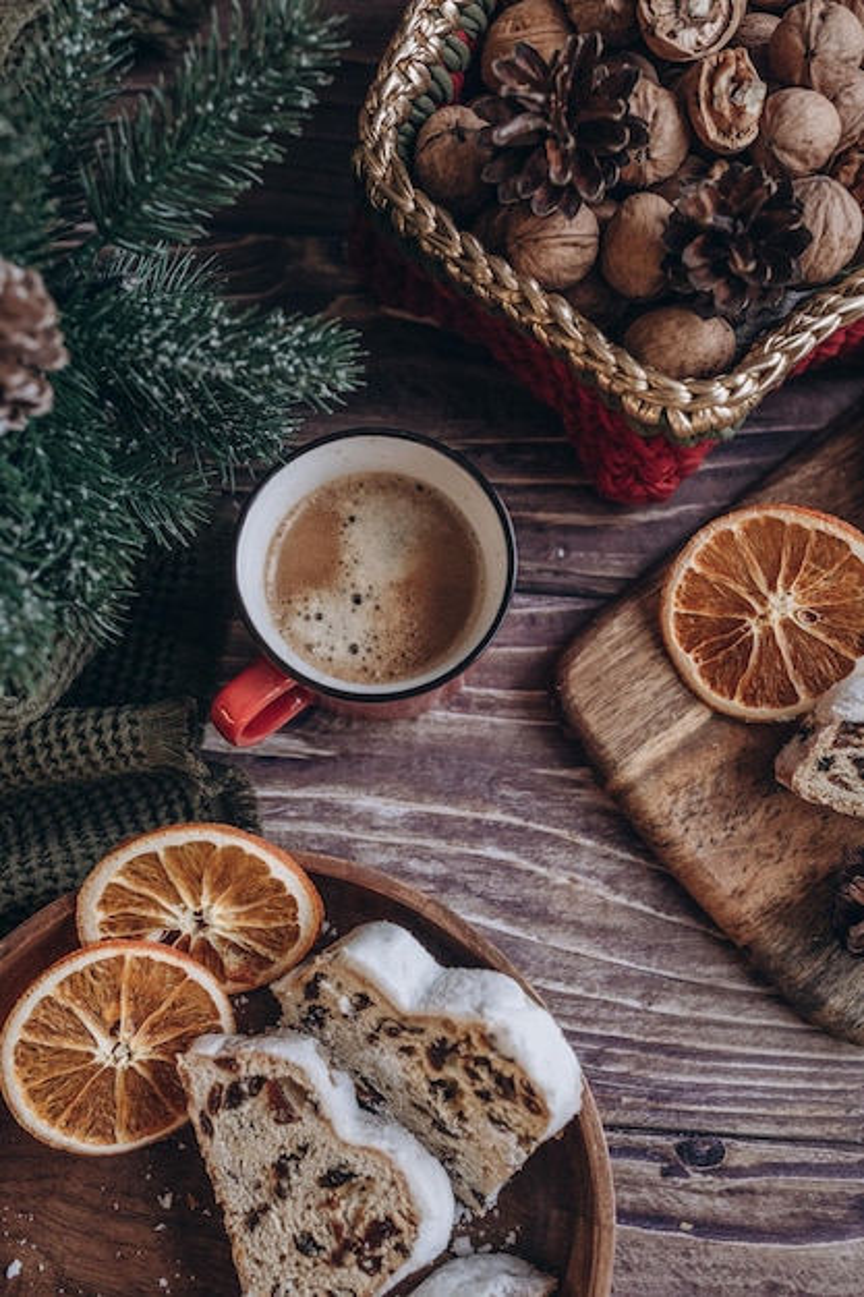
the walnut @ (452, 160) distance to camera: 60.8 centimetres
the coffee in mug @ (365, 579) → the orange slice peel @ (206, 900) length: 10.8 centimetres
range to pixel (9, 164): 49.2 centimetres
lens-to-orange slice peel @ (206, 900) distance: 62.6 centimetres
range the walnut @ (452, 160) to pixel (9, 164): 15.8 centimetres
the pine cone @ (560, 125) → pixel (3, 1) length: 16.2 centimetres
